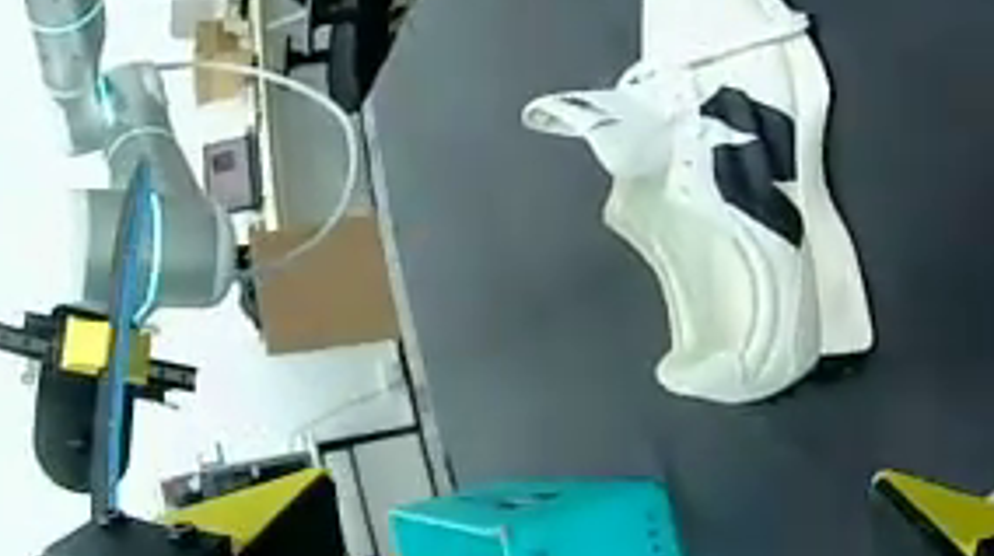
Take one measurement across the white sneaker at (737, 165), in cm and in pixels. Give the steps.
True size ≈ 14.2 cm
Endpoints: (613, 231), (824, 121)
Apparent size = √((824 − 613)² + (231 − 121)²) = 238 px
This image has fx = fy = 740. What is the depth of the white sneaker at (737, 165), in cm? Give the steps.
Depth = focal length × true size / apparent size = 740 × 14.2 / 238 = 44.2 cm
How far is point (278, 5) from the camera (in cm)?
310.5
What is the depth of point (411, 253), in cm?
113.2
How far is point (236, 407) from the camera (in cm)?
290.5
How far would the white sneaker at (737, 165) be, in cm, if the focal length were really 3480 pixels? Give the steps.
Depth = focal length × true size / apparent size = 3480 × 14.2 / 238 = 207.6 cm
